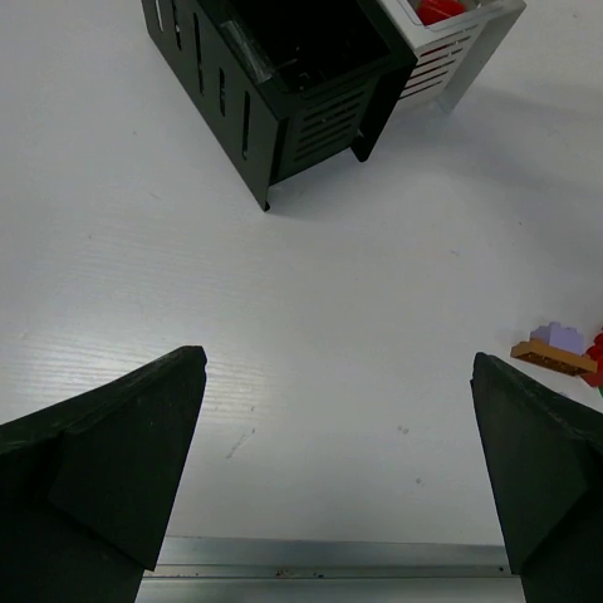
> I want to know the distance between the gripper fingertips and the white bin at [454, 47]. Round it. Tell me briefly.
Approximately 12 in.
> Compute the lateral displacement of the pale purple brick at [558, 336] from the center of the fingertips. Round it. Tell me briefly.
7 in right, approximately.
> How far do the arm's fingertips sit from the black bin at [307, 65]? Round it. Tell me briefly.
Around 13 in, I'd say.
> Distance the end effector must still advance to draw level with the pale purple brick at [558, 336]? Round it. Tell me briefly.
Roughly 6 in.
